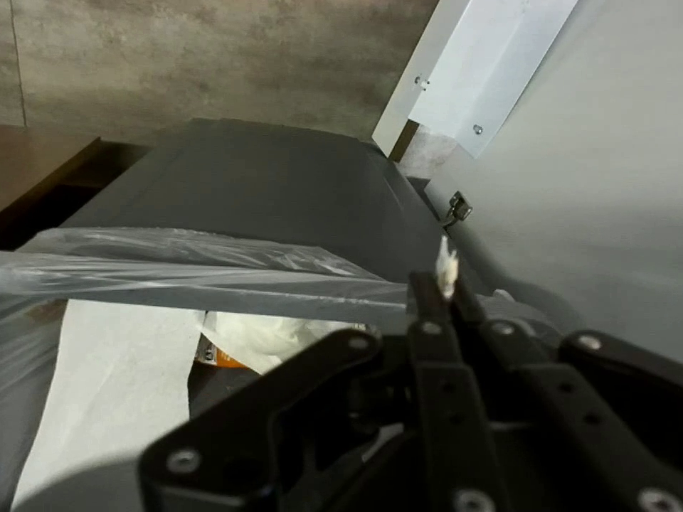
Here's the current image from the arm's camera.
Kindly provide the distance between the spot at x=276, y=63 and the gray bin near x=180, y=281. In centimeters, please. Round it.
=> 53
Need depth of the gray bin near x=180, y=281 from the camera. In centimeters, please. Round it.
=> 28
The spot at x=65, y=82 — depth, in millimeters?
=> 725
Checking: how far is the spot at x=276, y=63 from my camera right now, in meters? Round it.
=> 0.73
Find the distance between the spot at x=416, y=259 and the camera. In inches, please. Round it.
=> 15
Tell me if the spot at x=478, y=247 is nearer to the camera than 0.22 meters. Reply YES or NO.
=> NO
